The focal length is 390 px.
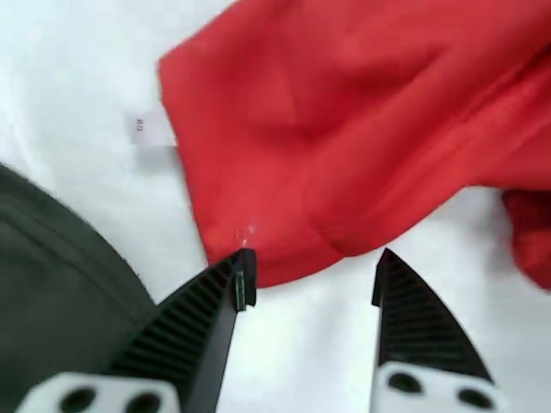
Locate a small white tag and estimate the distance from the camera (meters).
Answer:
(145, 129), 0.149 meters

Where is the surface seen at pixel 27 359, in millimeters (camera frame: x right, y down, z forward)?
(-79, 52, 129)

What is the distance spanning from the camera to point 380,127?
131 mm

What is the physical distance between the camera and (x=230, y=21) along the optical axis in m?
0.14

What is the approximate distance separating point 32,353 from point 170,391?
0.277 feet

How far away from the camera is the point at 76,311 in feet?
0.45

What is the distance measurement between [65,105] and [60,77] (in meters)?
0.01

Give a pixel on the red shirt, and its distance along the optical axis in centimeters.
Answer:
[343, 129], 13.7 centimeters

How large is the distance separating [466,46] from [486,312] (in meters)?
0.10

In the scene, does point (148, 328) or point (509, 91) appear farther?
point (509, 91)

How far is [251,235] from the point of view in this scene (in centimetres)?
14.3

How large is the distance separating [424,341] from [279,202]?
0.231 feet

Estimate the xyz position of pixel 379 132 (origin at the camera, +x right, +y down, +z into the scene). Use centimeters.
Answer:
(3.8, -2.3, 13.1)

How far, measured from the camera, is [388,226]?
0.14 m

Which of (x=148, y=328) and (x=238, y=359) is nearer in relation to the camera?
(x=148, y=328)

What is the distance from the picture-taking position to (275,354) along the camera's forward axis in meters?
0.16

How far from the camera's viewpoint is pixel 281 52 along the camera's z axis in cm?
13.7

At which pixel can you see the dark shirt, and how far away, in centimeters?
(52, 276), 13.8 centimeters

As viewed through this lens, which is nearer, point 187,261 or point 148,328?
point 148,328

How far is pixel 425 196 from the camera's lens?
0.13 m
